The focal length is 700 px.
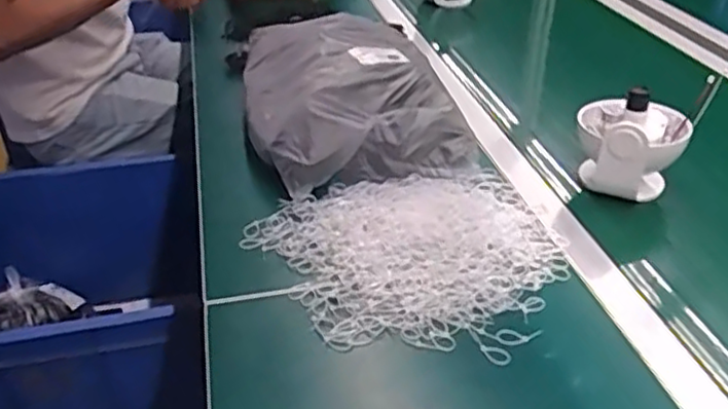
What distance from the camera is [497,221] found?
707 mm

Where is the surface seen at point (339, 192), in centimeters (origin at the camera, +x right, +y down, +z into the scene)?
(-2.7, -1.3, 78.3)

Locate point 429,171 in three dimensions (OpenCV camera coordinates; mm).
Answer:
(74, -38, 794)

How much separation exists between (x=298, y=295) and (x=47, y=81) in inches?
33.10

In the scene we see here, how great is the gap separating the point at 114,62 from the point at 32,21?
18.9 centimetres

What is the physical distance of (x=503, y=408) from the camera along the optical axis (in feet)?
1.72

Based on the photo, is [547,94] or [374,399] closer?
[374,399]

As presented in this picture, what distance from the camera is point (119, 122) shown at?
132.2cm

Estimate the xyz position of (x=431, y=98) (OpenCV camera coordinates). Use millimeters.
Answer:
(82, -130, 853)

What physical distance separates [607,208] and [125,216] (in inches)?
32.64

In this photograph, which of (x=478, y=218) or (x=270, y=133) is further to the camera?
(x=270, y=133)

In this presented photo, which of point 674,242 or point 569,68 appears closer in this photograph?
point 674,242

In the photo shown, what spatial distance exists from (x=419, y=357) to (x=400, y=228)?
154 millimetres

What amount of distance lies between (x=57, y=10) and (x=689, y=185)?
103.6cm

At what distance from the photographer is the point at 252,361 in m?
0.57

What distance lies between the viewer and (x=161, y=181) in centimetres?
123.3

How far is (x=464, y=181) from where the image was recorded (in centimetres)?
78.0

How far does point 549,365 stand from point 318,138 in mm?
357

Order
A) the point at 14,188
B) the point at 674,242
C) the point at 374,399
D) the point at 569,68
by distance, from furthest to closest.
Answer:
the point at 569,68
the point at 14,188
the point at 674,242
the point at 374,399

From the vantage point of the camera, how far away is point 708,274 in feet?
2.50

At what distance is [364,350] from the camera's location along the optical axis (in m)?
0.58

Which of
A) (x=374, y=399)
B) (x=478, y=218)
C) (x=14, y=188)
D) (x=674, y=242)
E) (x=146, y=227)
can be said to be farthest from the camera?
(x=146, y=227)

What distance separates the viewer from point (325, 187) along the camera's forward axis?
78.5 centimetres
